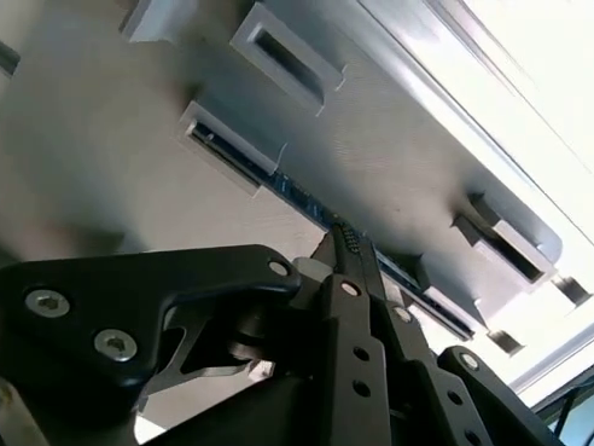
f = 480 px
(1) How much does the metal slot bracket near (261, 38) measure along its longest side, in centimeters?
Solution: A ruler laid along the metal slot bracket near (261, 38) would read about 3.3 cm.
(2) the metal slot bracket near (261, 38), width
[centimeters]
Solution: Width-wise, the metal slot bracket near (261, 38) comes in at 1.5 cm.
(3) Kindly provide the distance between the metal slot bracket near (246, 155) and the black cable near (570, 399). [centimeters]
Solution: The metal slot bracket near (246, 155) and the black cable near (570, 399) are 116.6 cm apart.
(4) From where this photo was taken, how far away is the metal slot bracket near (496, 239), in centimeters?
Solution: In camera coordinates, the metal slot bracket near (496, 239) has a depth of 18.3 cm.
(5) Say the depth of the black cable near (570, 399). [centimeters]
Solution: The distance between the lens and the black cable near (570, 399) is 110.0 cm.
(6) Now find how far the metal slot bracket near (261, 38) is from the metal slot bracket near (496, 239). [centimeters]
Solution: The segment joining the metal slot bracket near (496, 239) and the metal slot bracket near (261, 38) has a length of 11.1 cm.
